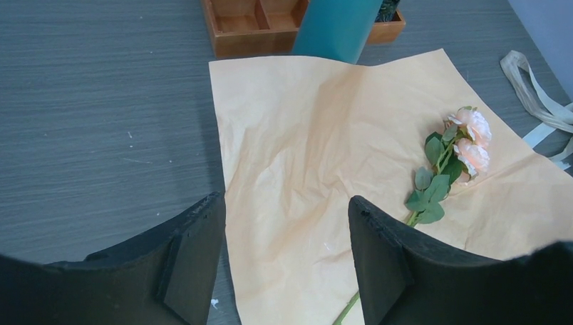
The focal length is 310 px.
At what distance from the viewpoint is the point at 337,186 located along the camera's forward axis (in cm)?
44.0

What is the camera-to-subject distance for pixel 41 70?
1.403ft

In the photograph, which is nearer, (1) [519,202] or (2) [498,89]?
(1) [519,202]

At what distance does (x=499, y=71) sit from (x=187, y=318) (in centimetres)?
75.1

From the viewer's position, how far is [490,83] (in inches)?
23.95

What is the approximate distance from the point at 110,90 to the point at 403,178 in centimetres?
45.3

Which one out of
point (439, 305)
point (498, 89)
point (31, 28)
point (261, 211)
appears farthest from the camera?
point (498, 89)

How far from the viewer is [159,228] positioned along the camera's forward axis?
0.333ft

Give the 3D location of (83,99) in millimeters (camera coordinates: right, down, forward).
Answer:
(-279, -86, 424)

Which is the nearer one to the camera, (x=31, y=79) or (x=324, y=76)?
(x=324, y=76)

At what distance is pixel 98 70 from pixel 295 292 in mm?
413

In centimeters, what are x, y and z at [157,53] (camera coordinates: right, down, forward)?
(-19.9, -16.8, 47.7)

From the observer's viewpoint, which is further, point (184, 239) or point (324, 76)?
point (324, 76)

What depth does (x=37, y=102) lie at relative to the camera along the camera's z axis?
40.9 centimetres

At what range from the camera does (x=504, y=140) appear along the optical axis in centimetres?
55.4

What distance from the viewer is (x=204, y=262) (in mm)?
115

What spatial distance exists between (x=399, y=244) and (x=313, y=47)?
1.119 ft

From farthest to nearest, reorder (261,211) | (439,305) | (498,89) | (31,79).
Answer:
(498,89) > (31,79) > (261,211) > (439,305)

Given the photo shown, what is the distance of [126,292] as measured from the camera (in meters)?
0.06

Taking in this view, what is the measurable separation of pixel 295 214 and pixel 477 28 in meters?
0.62

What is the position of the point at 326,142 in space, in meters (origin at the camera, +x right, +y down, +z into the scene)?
(0.056, -0.028, 0.438)

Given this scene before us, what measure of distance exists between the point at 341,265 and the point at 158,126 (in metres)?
0.31

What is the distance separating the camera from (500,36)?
676 mm
